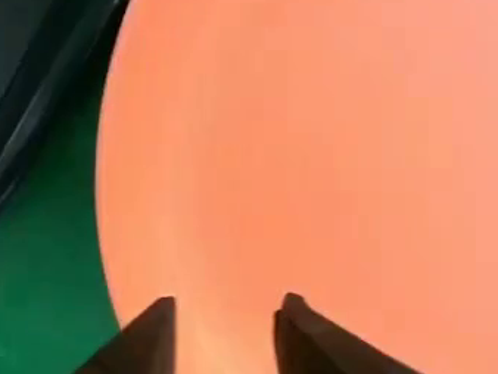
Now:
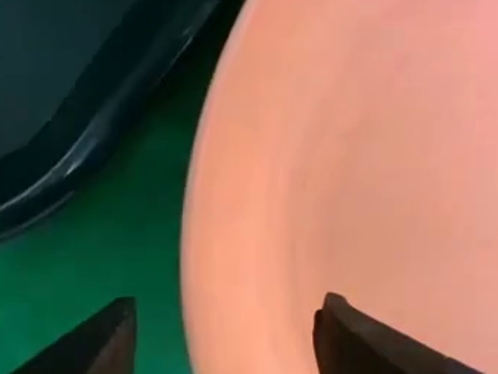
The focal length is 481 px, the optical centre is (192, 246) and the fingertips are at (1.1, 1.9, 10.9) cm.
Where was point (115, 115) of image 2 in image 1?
[41, 115]
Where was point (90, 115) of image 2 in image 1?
[18, 119]
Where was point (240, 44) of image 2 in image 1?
[126, 44]
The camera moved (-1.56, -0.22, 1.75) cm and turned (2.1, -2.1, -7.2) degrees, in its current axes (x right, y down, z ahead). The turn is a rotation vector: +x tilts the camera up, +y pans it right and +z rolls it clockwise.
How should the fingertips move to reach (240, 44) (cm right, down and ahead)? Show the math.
Same point in image 1: (126, 44)
Lens distortion: small
With the camera's turn undone = (126, 44) rotated by (-2.1, 2.1, 7.2) degrees = (169, 60)
Shift in x = 169 − 240 = -71 px
Pixels from centre = 169 − 192 = -23 px
Depth = (focal length × move right − pixels from centre × move ahead) / shift = (481 × (-1.56) − (-23) × 1.75) / (-71) = (-750.36 − (-40.25)) / (-71) = -710.11 / (-71) = 10.0 cm
Right of the camera = (x − centre x) × depth / focal length = (240 − 192) × 10.0 / 481 = 1.0 cm
Down from the camera = (y − centre y) × depth / focal length = (44 − 246) × 10.0 / 481 = -4.2 cm
Offset = (right, down, depth) − fingertips = (1.0, -4.2, 10.0) − (1.1, 1.9, 10.9) = (-0.1, -6.1, -0.9) cm
Is that point where the fingertips would close? no
